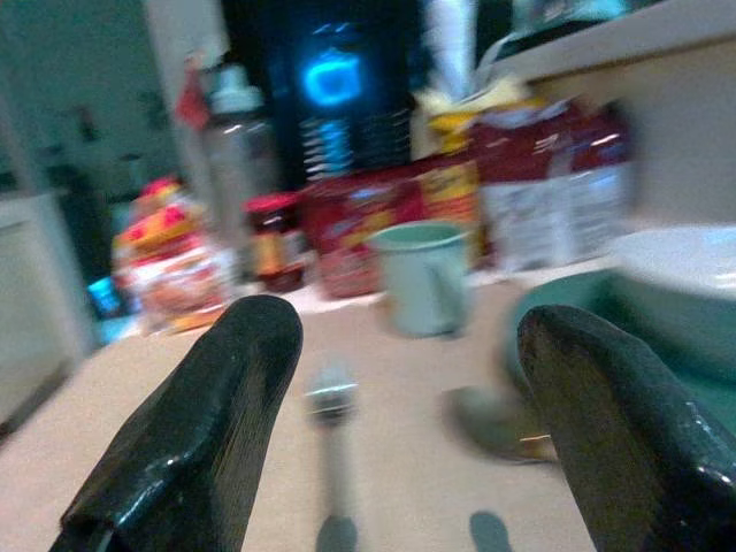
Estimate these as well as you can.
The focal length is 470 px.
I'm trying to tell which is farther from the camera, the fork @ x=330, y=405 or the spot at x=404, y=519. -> fork @ x=330, y=405
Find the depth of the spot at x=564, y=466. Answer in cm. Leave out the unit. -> 9.0
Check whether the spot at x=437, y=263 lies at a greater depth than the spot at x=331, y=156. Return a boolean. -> false
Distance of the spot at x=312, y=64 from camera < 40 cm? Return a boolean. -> false
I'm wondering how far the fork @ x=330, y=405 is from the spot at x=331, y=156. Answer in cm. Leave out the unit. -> 42.5
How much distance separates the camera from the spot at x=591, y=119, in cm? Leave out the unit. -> 48.1
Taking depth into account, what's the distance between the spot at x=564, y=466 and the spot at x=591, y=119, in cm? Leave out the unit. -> 47.8
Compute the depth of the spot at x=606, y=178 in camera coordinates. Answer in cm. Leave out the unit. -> 48.1
